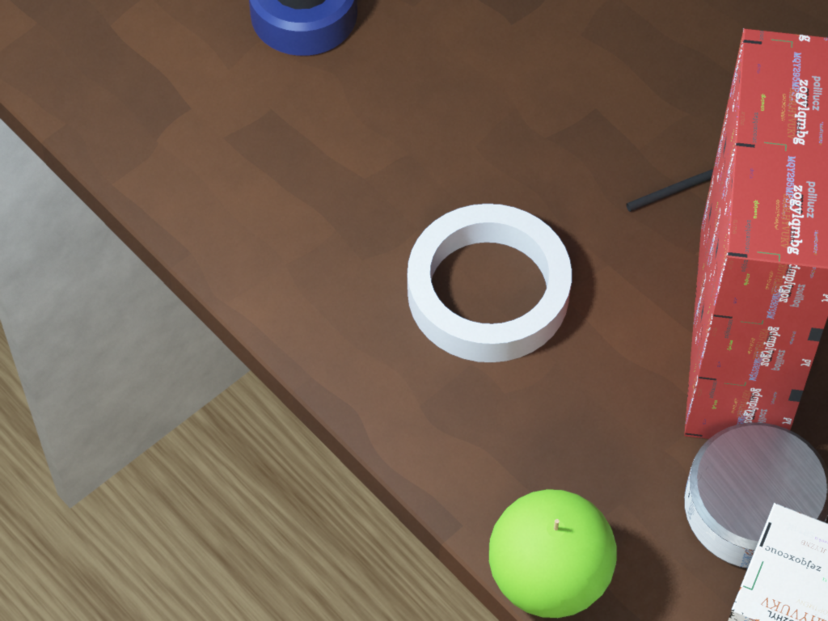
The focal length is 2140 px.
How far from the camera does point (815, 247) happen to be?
1.150m

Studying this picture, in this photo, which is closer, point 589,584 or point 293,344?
point 589,584

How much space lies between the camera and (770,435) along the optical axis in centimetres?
128.9

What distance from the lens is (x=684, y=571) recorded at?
1.282 m

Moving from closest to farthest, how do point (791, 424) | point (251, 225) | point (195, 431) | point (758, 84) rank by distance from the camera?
point (758, 84) → point (791, 424) → point (251, 225) → point (195, 431)

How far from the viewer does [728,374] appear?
4.117 feet

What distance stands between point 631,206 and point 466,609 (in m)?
0.767

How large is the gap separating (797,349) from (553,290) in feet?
0.623

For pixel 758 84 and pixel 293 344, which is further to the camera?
pixel 293 344

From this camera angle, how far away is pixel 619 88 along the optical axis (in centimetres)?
146.4

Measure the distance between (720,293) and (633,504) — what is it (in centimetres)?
18.2

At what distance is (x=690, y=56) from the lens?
1.478m

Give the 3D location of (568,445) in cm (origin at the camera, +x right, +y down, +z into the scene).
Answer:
(9.6, 8.3, 132.5)

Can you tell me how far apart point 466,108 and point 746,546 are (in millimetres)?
375

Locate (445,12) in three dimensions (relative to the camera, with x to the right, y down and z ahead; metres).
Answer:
(0.022, -0.208, 1.497)

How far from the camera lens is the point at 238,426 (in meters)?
2.182

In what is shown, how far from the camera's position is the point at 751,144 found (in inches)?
46.61
